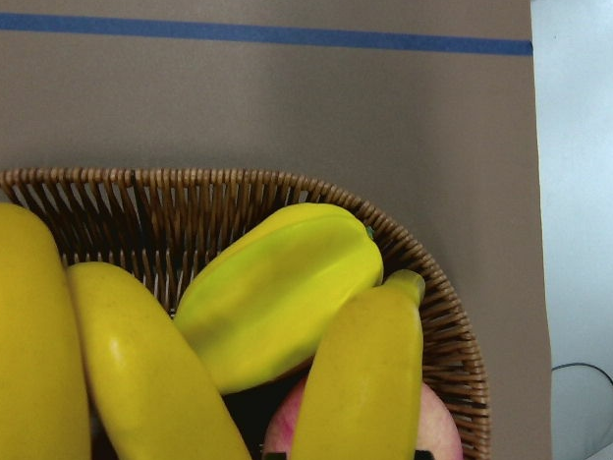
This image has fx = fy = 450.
Any idea how far point 256,120 is from point 189,444? Give it in centimeters. Round it. -> 17 centimetres.
Any idea how far point 535,199 is from point 24,125? Give it in centimeters. Round it. -> 30 centimetres.
Any idea how far point 592,343 is from point 392,448? Give it in centimeters. Round it. -> 122 centimetres.
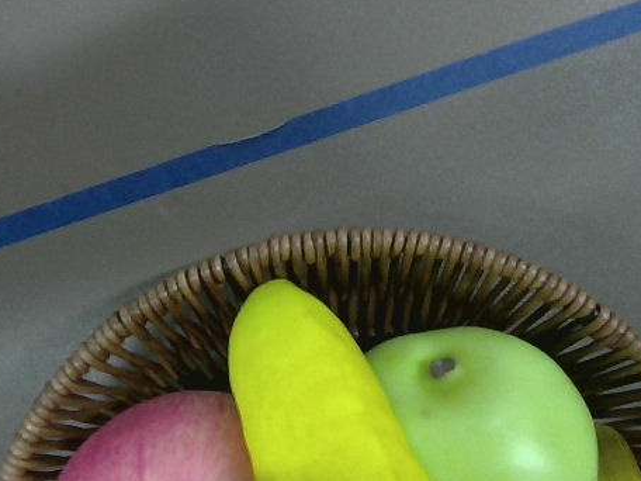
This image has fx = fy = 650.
Any idea how far point 423,151 is from point 26,308? Give it in centimeters. Round it. -> 15 centimetres.
Any idea how far point 571,280 is from point 279,400? Give it in centimeters. Round it. -> 13 centimetres.
Any idea how far point 578,356 is from point 20,124? Give it in centimeters. Round it. -> 20 centimetres.
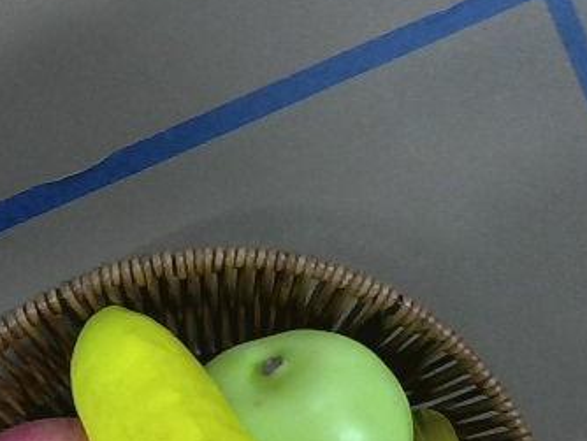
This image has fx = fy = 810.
Any idea how far point 556,260 is from point 85,238? Give it in centimeters. Round it. -> 18 centimetres.
Any idea how far point 457,352 is from point 25,28? Give it in centimeters. Round it. -> 19 centimetres.
Any idea how far point 310,401 is from point 582,241? Give it in centimeters. Round it. -> 14 centimetres.
